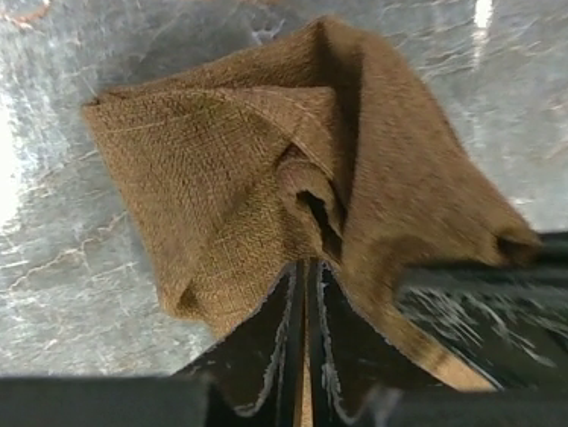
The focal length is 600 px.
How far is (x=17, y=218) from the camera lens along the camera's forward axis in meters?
0.18

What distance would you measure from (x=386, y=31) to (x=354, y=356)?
0.12 m

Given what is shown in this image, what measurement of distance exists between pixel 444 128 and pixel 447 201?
20mm

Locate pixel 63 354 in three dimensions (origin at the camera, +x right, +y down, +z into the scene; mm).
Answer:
(-72, 46, 197)

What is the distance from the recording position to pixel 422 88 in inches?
5.39

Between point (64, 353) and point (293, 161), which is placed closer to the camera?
point (293, 161)

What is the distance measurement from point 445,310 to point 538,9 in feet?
0.40

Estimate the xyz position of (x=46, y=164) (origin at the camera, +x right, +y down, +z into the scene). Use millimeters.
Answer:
(-68, -14, 173)

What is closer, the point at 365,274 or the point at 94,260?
the point at 365,274

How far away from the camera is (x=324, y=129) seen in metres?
0.14

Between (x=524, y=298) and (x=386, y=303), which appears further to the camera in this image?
(x=386, y=303)

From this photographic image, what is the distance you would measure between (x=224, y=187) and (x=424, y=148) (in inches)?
2.11

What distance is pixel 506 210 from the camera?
0.11 metres

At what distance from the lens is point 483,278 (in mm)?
116

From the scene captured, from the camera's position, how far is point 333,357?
0.09 metres

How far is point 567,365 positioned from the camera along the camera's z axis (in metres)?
0.11

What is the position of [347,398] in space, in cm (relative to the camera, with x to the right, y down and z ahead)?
(0.7, 2.2, 7.0)

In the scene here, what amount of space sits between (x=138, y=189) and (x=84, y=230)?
0.04 metres

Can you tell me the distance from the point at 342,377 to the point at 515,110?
0.16m

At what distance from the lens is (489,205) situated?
113mm

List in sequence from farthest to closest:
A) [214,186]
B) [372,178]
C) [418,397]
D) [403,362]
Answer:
1. [214,186]
2. [372,178]
3. [403,362]
4. [418,397]

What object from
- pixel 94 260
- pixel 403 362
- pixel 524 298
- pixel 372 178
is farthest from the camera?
pixel 94 260

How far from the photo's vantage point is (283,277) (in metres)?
0.13
